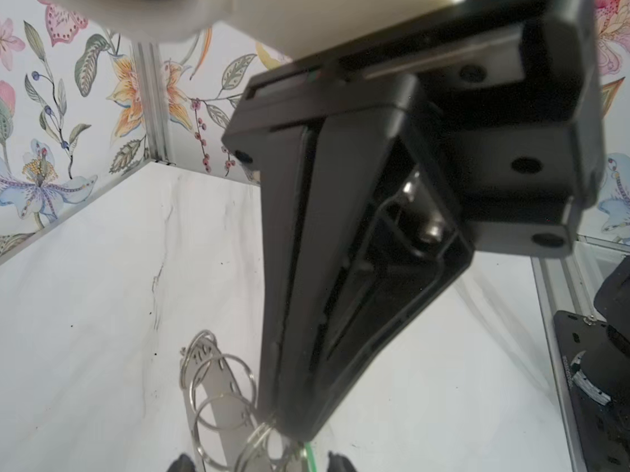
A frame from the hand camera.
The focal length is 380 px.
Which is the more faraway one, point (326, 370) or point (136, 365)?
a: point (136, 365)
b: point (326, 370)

a: point (136, 365)

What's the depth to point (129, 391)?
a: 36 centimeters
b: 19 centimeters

a: 36 centimeters

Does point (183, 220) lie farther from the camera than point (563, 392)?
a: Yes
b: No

a: Yes

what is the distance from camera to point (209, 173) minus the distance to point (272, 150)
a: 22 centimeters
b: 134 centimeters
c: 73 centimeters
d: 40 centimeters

c: 73 centimeters

